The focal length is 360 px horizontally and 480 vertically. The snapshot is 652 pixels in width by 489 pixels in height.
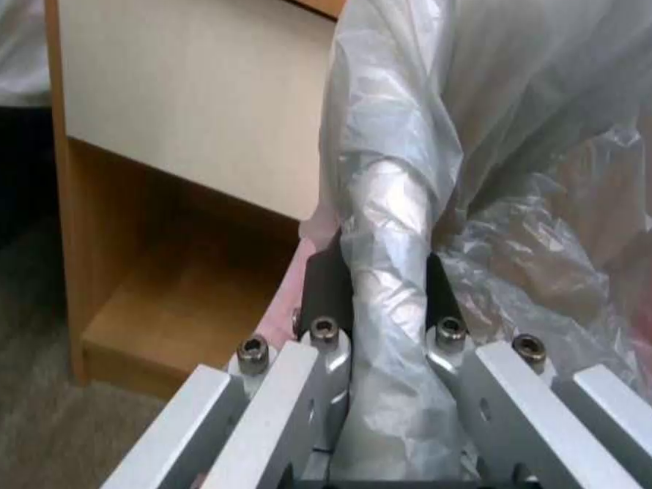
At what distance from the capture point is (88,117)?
33.5cm

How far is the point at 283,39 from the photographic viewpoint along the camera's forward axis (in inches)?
11.49

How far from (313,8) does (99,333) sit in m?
0.41

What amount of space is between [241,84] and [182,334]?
1.002 feet

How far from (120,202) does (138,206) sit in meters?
0.05

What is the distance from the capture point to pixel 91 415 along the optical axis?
463 millimetres

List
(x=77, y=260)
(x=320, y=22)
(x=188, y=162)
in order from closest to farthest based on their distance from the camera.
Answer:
(x=320, y=22) < (x=188, y=162) < (x=77, y=260)

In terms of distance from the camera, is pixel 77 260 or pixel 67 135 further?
pixel 77 260

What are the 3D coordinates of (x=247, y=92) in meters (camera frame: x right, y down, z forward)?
(-0.068, -0.100, 0.312)

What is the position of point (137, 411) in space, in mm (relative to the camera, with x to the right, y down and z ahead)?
(-252, 167, 483)

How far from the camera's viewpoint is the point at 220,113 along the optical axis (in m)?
0.32

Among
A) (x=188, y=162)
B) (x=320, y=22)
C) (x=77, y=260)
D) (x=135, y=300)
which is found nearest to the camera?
(x=320, y=22)

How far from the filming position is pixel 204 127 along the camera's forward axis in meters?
0.33

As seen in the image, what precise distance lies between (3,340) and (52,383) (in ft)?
0.28

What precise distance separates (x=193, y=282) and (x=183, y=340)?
0.10 m

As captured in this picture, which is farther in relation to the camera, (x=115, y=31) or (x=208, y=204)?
(x=208, y=204)

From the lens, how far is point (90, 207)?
415mm

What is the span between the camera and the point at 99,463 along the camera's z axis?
43.3cm

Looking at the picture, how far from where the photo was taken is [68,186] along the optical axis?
374 mm

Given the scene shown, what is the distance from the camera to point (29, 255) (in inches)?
23.07

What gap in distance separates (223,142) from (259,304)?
0.29 metres

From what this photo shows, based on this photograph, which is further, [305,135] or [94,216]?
[94,216]

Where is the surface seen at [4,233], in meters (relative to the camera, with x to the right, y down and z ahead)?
(-0.496, -0.013, 0.556)
